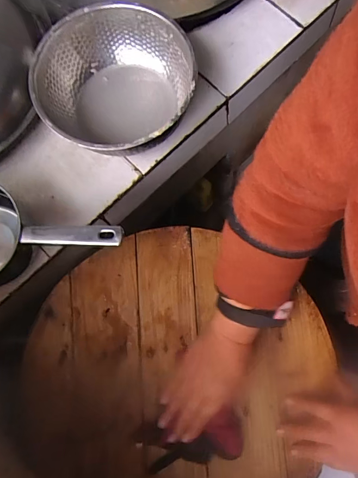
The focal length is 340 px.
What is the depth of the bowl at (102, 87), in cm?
53.8
